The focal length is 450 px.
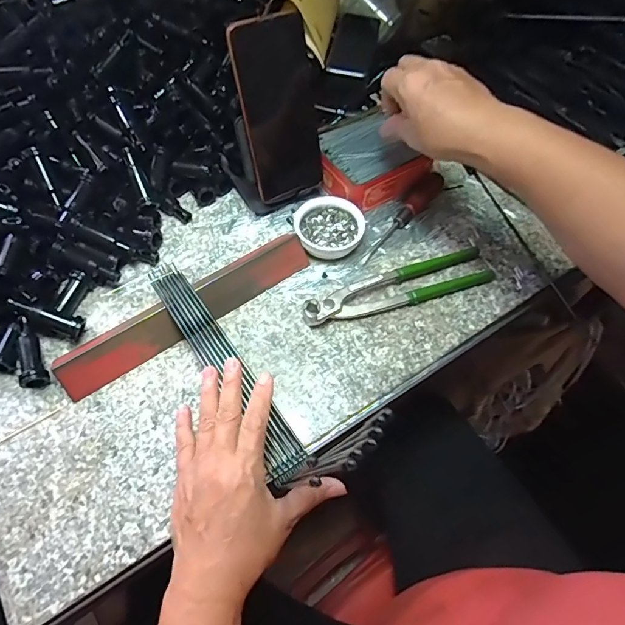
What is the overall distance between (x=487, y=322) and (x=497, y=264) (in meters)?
0.079

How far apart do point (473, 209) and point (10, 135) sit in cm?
51.3

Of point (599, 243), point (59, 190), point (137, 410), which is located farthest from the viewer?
point (59, 190)

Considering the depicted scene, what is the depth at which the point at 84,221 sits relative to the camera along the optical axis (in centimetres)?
44.4

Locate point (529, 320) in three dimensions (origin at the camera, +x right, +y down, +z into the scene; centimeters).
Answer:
(42.4, 1.5, 90.2)

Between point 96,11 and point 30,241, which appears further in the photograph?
point 96,11

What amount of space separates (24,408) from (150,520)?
15.6 centimetres

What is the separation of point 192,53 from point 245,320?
1.161ft

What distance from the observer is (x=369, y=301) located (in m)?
0.462

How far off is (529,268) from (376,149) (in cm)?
21.3

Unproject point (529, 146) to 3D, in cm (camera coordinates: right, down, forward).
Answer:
(16.7, -12.8, 35.6)

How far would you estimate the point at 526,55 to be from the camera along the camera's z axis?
0.588 metres

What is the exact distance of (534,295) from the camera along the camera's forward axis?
478mm

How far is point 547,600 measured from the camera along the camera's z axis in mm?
272

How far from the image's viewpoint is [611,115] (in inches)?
21.41

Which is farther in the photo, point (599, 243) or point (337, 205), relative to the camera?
point (337, 205)

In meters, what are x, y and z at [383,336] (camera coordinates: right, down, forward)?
(0.068, 0.024, 0.441)

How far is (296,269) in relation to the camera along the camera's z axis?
18.71 inches

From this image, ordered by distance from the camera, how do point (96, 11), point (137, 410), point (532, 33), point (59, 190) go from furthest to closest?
point (532, 33)
point (96, 11)
point (59, 190)
point (137, 410)

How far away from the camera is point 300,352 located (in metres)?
0.427

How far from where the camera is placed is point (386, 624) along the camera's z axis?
433mm

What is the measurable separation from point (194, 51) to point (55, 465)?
0.490 metres
